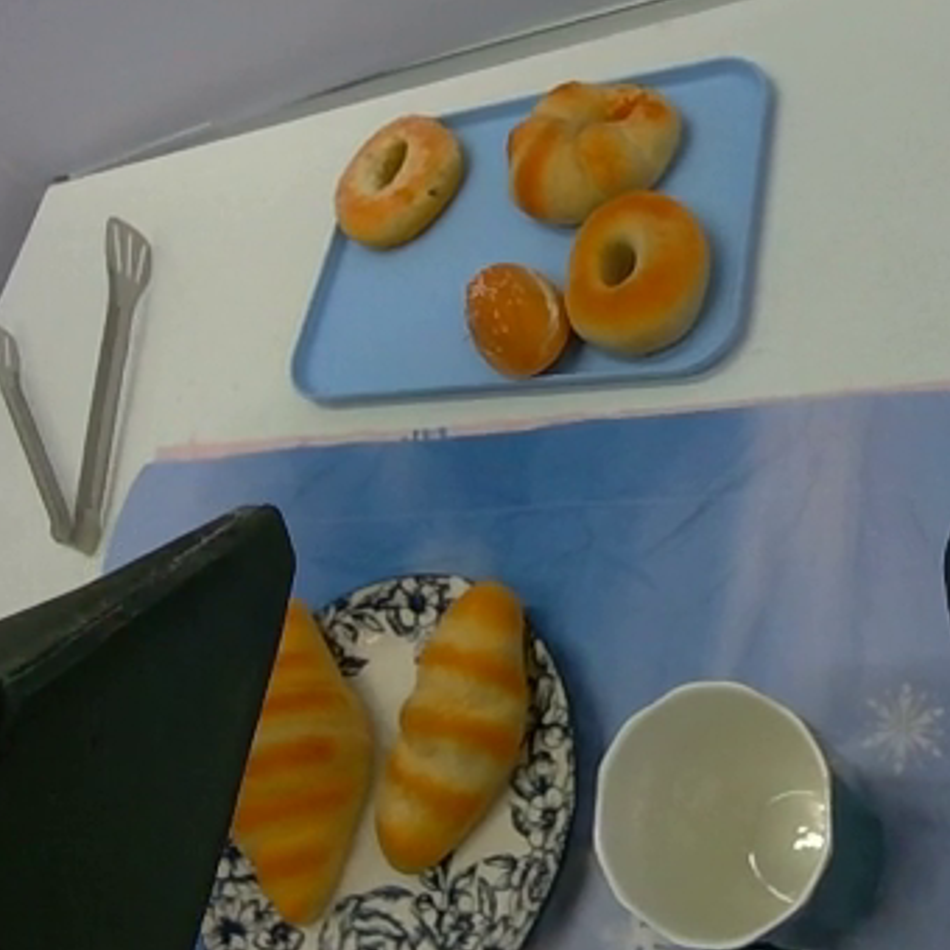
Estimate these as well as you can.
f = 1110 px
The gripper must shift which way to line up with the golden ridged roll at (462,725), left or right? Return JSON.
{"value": "left"}

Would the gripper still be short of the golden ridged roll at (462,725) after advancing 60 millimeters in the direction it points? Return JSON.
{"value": true}

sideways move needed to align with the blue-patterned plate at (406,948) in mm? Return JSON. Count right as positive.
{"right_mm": -91}

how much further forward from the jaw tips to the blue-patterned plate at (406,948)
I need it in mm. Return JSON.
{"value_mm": 42}

